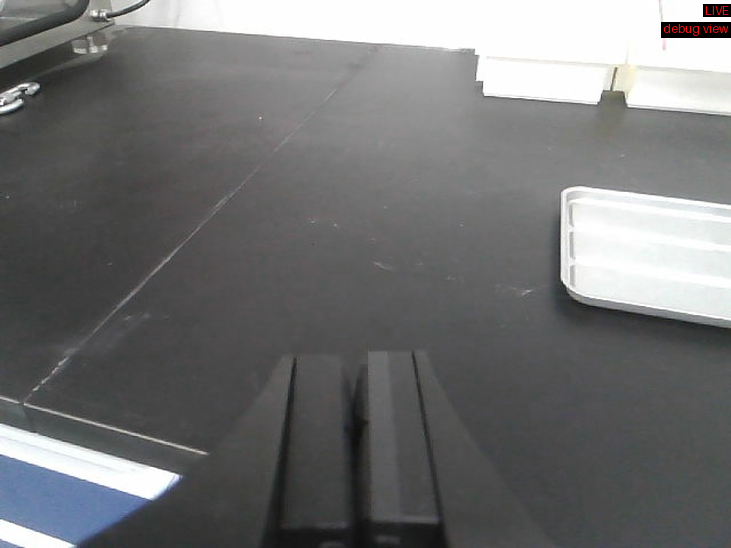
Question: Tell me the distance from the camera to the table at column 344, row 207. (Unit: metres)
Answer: 0.474

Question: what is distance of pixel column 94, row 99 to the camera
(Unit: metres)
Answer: 0.707

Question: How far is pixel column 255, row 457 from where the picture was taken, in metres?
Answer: 0.081

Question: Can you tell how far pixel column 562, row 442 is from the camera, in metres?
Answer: 0.279

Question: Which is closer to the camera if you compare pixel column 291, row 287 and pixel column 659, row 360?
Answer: pixel column 659, row 360

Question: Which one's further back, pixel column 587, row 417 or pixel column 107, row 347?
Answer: pixel column 107, row 347

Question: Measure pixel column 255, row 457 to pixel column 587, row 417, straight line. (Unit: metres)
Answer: 0.255

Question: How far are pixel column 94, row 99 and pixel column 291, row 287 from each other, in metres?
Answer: 0.478

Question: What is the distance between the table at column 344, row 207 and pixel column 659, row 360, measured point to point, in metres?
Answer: 0.256

